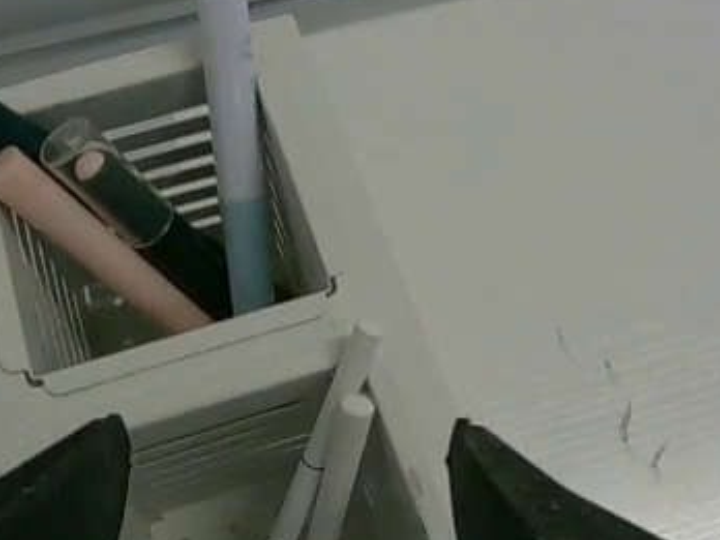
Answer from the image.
Input: Tool tip moves 0.02 m along its heading. Still short of the slim white stick located at [365, 340] afterwards?
Output: Yes.
Input: Sideways distance, fingertips to the slim white stick located at [365, 340]?
Output: My estimate is 0.016 m right.
